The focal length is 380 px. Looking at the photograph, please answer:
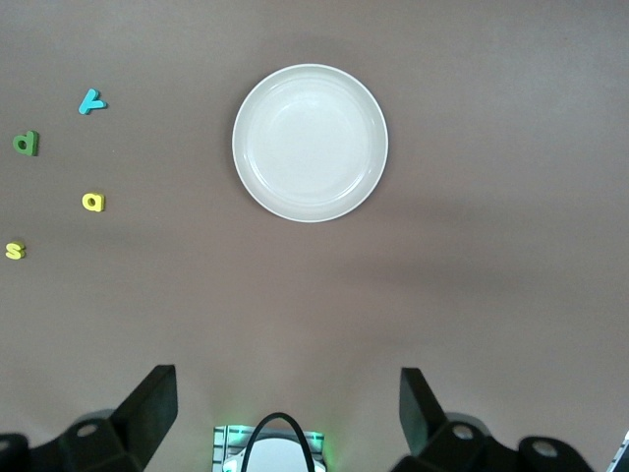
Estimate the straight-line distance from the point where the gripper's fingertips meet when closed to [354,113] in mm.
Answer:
394

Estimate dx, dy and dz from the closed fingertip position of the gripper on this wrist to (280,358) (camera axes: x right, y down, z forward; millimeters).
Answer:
(-49, 139, 460)

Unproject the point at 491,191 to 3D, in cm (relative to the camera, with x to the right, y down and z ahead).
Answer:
(24.8, -6.6, 53.6)

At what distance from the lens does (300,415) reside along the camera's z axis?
669 millimetres

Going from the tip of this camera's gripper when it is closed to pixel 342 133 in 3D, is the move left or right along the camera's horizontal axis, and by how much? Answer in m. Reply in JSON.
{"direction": "right", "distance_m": 0.044}

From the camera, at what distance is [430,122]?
1.643 ft

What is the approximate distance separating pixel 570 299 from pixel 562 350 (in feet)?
0.324

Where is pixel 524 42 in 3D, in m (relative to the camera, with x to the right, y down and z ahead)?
(0.260, -0.244, 0.472)

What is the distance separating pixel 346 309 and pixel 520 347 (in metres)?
0.305

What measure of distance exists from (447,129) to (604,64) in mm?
211

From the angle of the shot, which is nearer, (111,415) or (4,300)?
(111,415)

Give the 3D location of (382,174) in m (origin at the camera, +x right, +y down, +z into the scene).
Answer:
(0.090, -0.086, 0.522)

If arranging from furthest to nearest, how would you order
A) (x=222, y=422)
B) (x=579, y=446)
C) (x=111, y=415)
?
(x=579, y=446) > (x=222, y=422) > (x=111, y=415)

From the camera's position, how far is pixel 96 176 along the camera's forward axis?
0.511 metres

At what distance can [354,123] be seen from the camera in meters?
0.491

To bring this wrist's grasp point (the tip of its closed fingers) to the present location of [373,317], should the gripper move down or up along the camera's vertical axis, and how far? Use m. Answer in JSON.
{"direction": "down", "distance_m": 0.066}

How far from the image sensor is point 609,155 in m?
0.525

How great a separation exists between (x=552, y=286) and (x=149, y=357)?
65.4 cm

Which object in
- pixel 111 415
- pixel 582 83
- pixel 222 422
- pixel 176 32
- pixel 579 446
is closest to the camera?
pixel 111 415

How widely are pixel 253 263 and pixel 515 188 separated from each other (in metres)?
0.392

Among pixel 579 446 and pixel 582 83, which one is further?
pixel 579 446

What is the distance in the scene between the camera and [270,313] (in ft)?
1.948

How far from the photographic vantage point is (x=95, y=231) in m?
0.538

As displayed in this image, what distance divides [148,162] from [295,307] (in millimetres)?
295

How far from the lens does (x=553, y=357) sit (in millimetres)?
641

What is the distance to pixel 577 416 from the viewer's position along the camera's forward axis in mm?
691

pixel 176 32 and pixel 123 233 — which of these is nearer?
pixel 176 32
